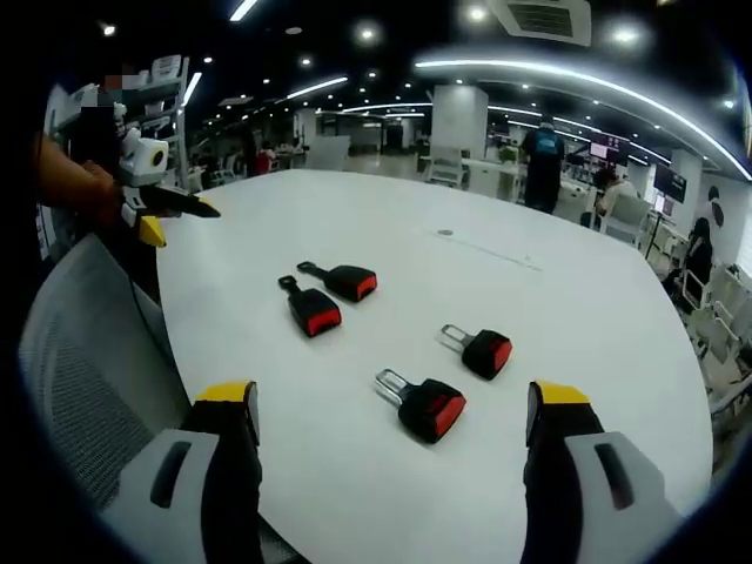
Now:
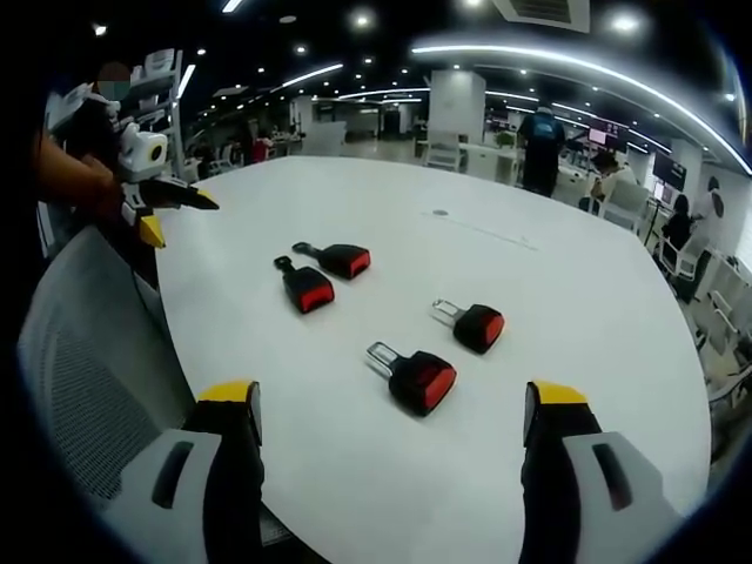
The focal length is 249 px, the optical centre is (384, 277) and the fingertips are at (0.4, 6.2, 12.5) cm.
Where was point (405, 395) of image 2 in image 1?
[415, 423]
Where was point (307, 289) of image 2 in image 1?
[313, 312]
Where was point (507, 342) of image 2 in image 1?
[514, 367]
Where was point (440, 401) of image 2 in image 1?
[449, 428]
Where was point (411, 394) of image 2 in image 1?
[421, 422]
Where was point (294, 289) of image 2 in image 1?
[300, 312]
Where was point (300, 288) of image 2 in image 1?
[306, 311]
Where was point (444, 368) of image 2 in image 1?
[454, 396]
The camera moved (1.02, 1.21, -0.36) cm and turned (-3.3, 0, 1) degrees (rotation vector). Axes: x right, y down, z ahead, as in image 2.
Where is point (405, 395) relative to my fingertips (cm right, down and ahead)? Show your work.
Same point in image 1: (415, 423)
Lens distortion: too large to triangulate
Depth ~ 19.5 cm
Right of the camera ~ 1.9 cm
Down from the camera ~ 10.1 cm
Offset = (right, down, depth) - fingertips = (1.9, 10.1, 19.5) - (0.4, 6.2, 12.5) = (1.5, 3.9, 7.0) cm
Would closing now pinch that exact spot? no
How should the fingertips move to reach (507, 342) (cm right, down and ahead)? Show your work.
Same point in image 1: (514, 367)
Lens distortion: too large to triangulate
Depth ~ 26.0 cm
Right of the camera ~ 14.4 cm
Down from the camera ~ 7.7 cm
Offset = (right, down, depth) - fingertips = (14.4, 7.7, 26.0) - (0.4, 6.2, 12.5) = (14.0, 1.5, 13.5) cm
Would closing now pinch that exact spot? no
